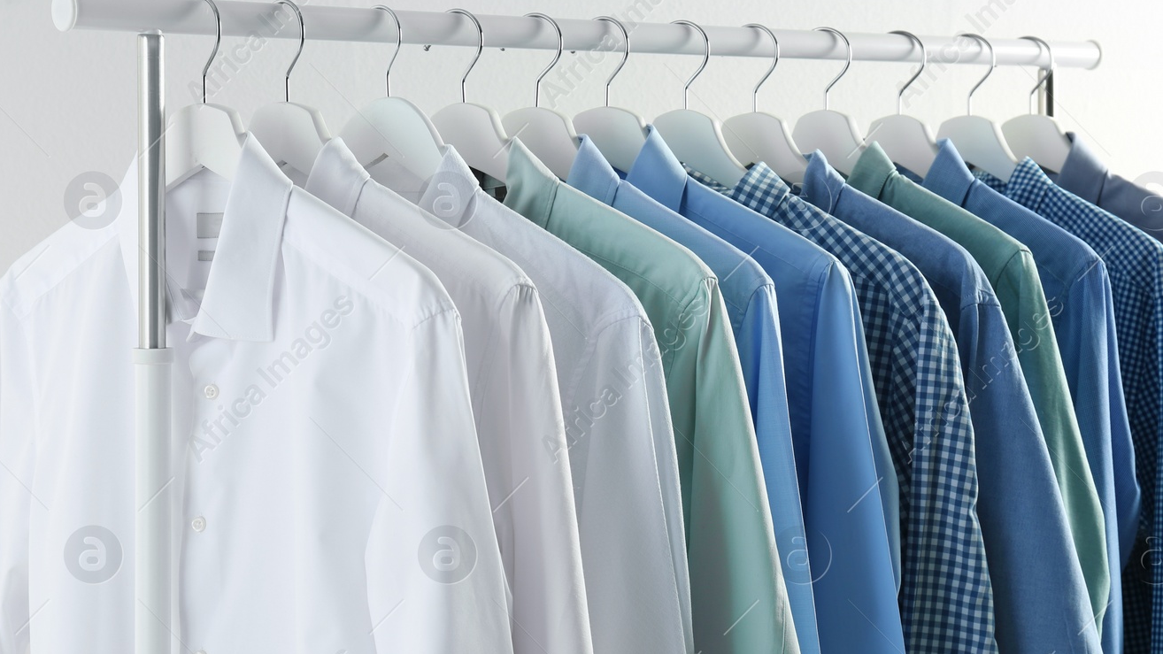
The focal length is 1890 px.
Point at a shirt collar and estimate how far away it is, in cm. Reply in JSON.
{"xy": [232, 252], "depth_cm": 142.5}
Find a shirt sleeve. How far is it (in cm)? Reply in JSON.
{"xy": [1057, 422], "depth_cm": 155.8}
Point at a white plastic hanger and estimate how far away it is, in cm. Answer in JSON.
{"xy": [395, 133], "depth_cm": 159.9}
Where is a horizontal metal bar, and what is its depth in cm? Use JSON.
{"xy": [533, 31], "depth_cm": 164.4}
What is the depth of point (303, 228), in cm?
141.8
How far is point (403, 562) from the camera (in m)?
1.322
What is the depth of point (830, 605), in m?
1.501
